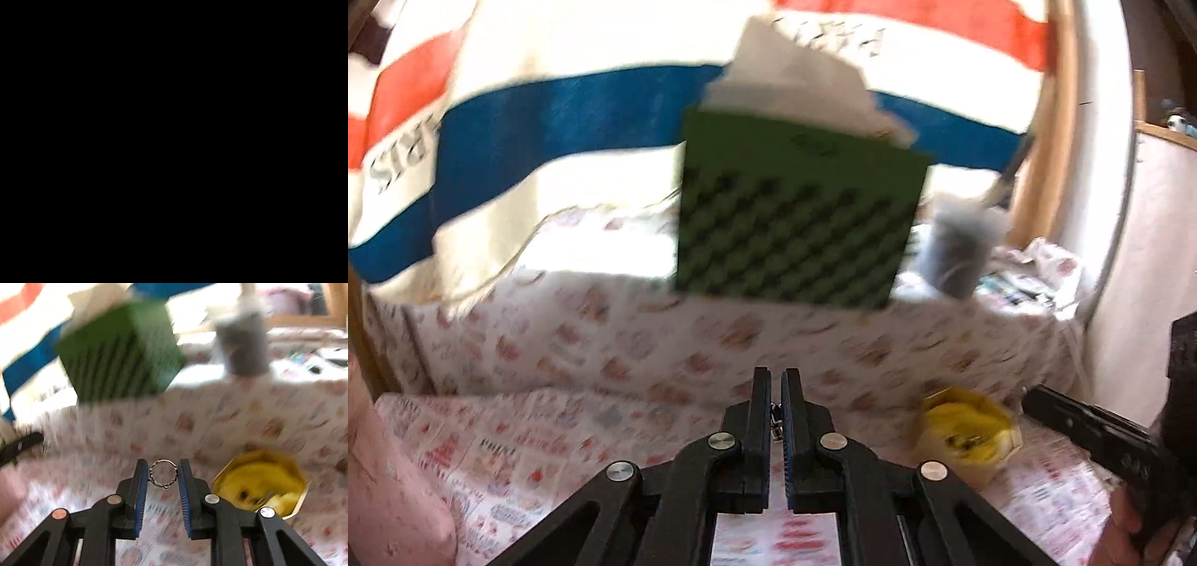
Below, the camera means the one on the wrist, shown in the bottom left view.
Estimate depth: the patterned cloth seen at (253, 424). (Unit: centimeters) Roughly 24.1 cm from the viewpoint.
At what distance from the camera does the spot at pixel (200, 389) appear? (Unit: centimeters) It's 24.1 cm away.
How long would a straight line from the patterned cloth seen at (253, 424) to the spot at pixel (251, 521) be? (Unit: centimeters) About 19.2 cm.
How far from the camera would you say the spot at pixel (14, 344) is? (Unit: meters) It's 0.242 m away.
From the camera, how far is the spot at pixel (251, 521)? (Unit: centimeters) Estimated at 7.0 cm.
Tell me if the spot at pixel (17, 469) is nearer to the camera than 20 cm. nope
